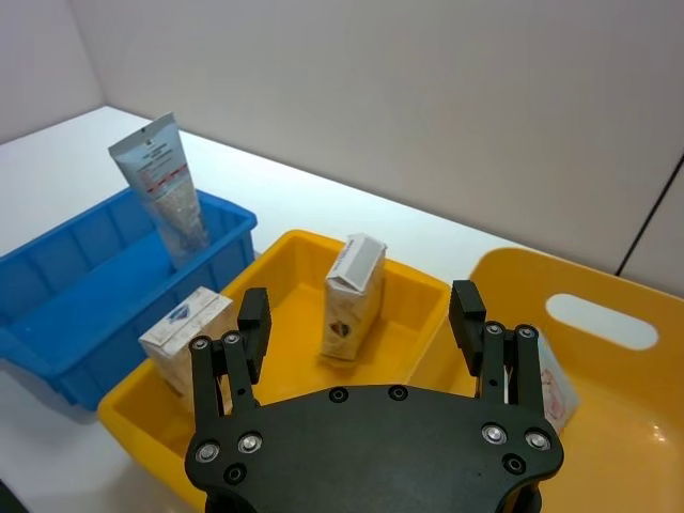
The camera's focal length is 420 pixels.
**Does the camera see the surface at (658, 152) at a greater distance than the surface at (154, 373)? (yes/no)**
Yes.

**Does the camera see the surface at (563, 378) at a greater distance than the surface at (173, 266)? (yes/no)**
No.

**Does the camera see the surface at (496, 351) at a greater distance than the surface at (531, 49)? (yes/no)**
No.

**Depth reading at the surface at (613, 425)?**
Approx. 34.4 cm.

**The surface at (496, 351) is how far from the surface at (658, 152)?**
Approx. 36.0 cm.

